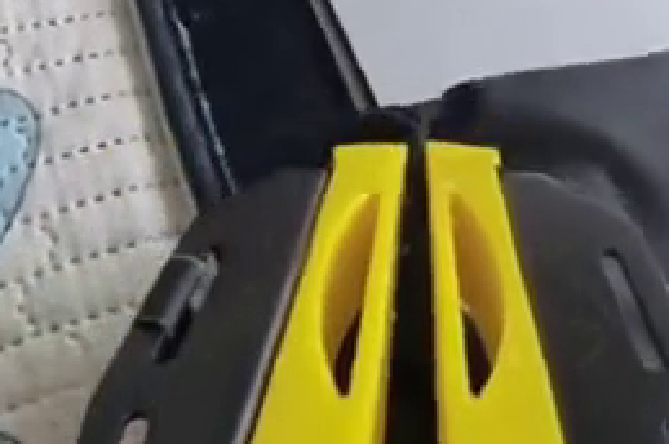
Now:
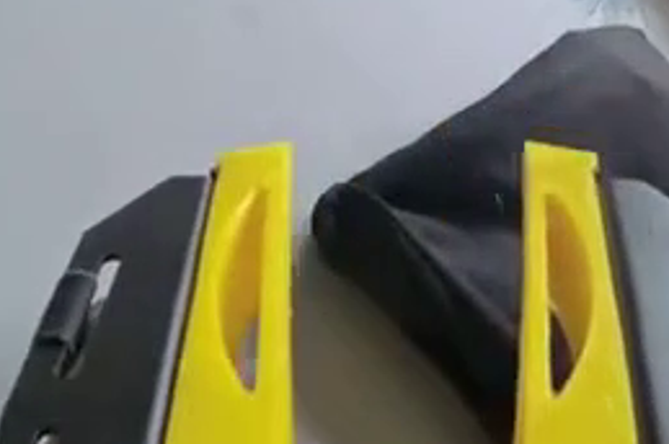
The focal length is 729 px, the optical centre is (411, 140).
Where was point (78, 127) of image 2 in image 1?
[604, 8]
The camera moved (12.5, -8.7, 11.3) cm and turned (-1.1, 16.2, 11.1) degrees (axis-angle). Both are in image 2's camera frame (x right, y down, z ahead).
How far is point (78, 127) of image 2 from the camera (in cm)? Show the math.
Same point in image 1: (604, 8)
Lens distortion: too large to triangulate
Depth ≈ 30.6 cm
